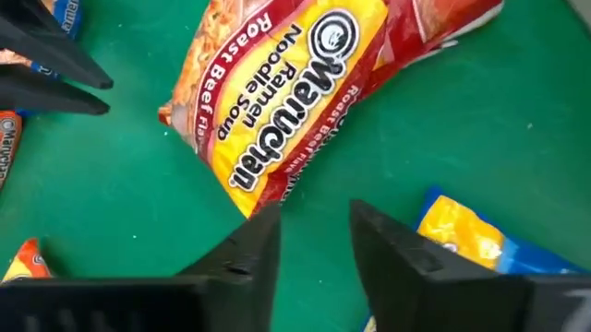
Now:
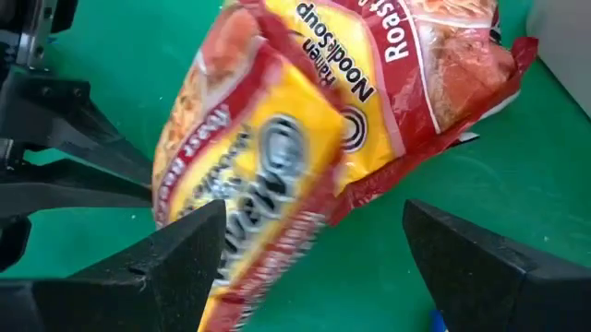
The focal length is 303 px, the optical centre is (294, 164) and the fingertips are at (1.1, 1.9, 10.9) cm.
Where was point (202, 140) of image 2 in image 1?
[242, 47]
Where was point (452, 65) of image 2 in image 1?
out of view
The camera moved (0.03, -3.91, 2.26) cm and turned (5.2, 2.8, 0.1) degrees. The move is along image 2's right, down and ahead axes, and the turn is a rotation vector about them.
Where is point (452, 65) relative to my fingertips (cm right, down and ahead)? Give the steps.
Match in image 1: out of view, so can't triangulate
Estimated depth ≈ 12.0 cm
Right of the camera = (x − centre x) × depth / focal length = (452 − 294) × 12.0 / 303 = 6.3 cm
Down from the camera = (y − centre y) × depth / focal length = (65 − 164) × 12.0 / 303 = -3.9 cm
From the fingertips = (right, down, depth) − fingertips = (6.3, -3.9, 12.0) − (1.1, 1.9, 10.9) = (5.2, -5.8, 1.1) cm
Is that point where the fingertips would close? no
